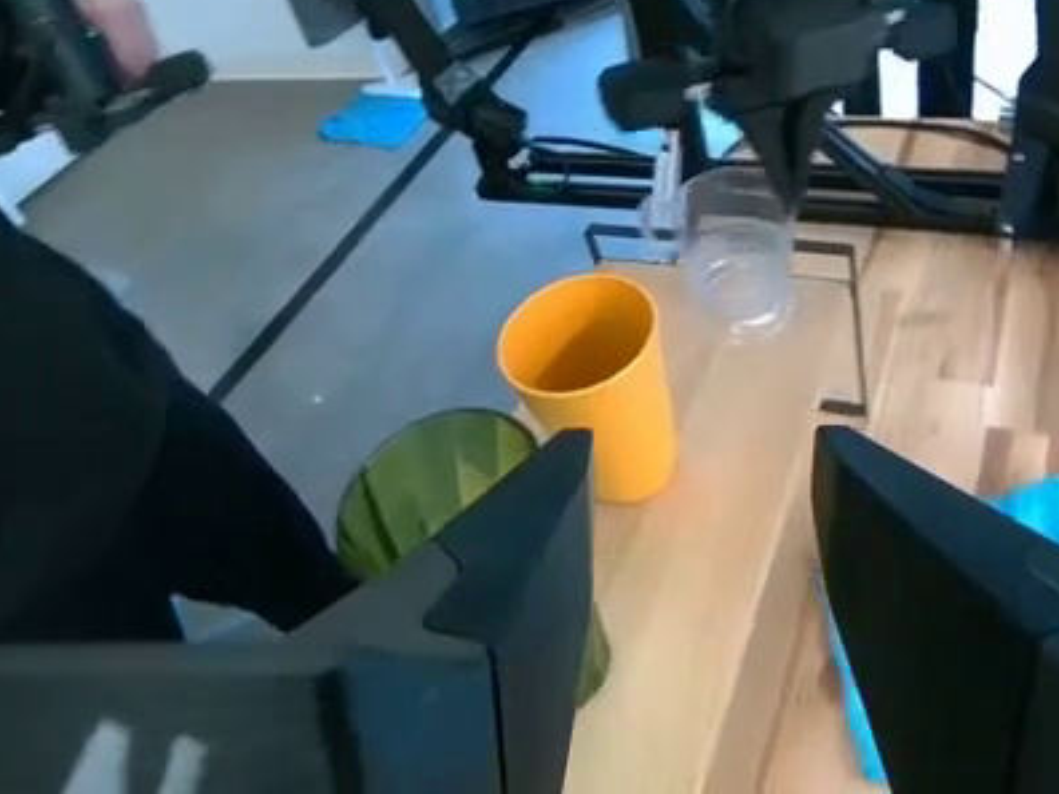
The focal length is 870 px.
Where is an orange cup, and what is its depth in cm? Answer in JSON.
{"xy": [581, 340], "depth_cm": 49.0}
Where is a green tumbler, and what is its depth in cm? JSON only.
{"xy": [434, 469], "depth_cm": 38.5}
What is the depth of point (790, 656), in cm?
58.1
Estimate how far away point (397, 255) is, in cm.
259.7
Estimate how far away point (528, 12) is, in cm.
342.8
